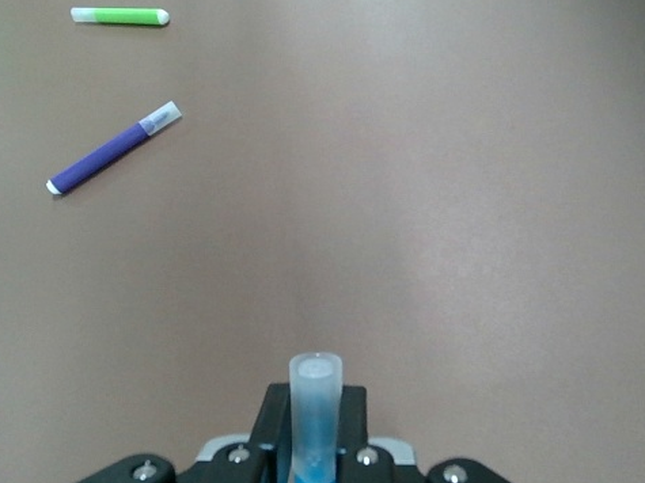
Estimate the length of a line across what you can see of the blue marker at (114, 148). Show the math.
Real span ~ 13.0 cm
Endpoints: (50, 190), (177, 108)
Apparent span = sqrt((177 - 50)**2 + (190 - 108)**2) = 151 px
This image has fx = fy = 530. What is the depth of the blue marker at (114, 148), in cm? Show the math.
Distance = focal length * real span / apparent span = 530 * 13.0 / 151 = 45.6 cm
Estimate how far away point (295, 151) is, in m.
0.426
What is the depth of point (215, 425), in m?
0.325
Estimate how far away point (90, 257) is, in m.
0.417
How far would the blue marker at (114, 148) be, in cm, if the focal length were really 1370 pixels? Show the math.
Distance = focal length * real span / apparent span = 1370 * 13.0 / 151 = 117.9 cm
